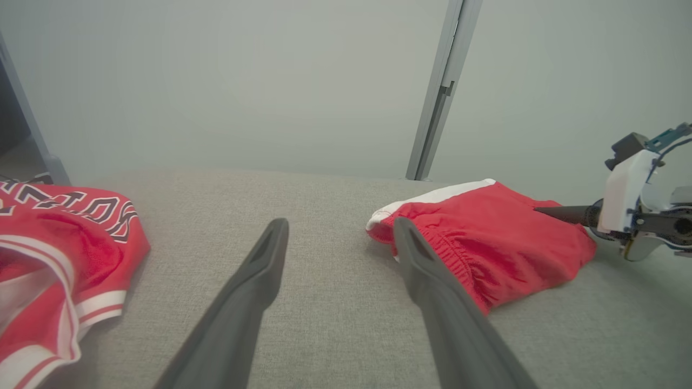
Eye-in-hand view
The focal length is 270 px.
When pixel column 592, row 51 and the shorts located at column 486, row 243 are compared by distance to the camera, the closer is the shorts located at column 486, row 243.
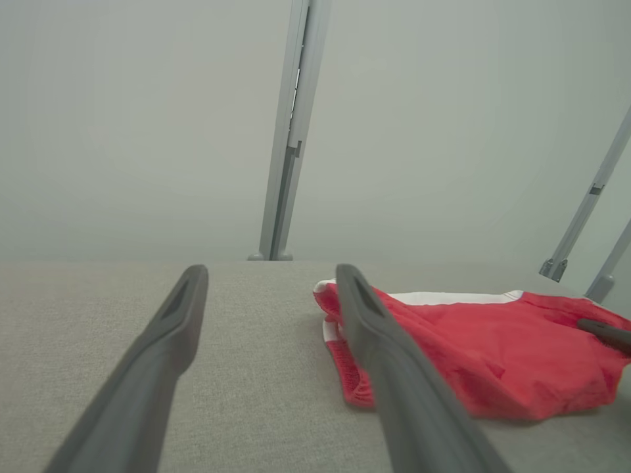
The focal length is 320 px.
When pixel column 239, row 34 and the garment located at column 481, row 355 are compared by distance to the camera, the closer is the garment located at column 481, row 355.
